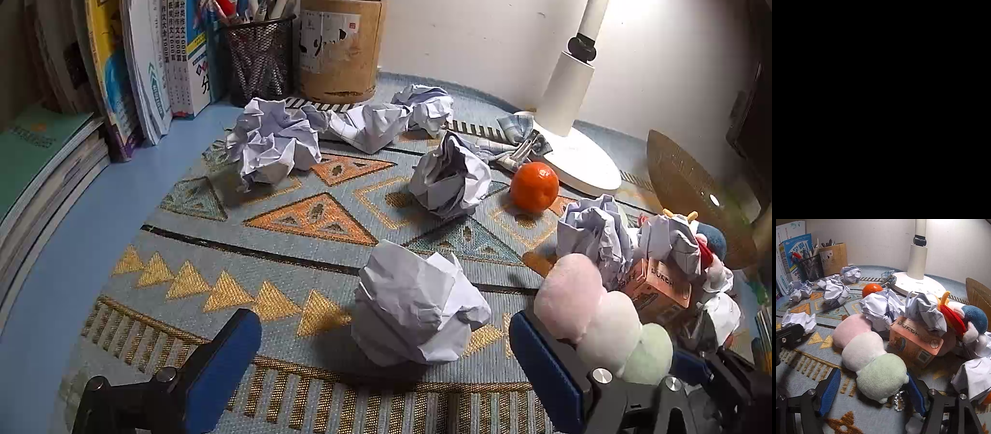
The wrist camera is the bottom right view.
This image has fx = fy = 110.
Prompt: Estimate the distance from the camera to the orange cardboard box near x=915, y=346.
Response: 10.7 centimeters

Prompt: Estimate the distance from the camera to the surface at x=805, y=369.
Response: 11.2 centimeters

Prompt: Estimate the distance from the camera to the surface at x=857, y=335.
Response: 12.3 centimeters

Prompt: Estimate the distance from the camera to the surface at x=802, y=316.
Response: 13.5 centimeters

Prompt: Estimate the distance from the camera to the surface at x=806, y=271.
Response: 31.0 centimeters

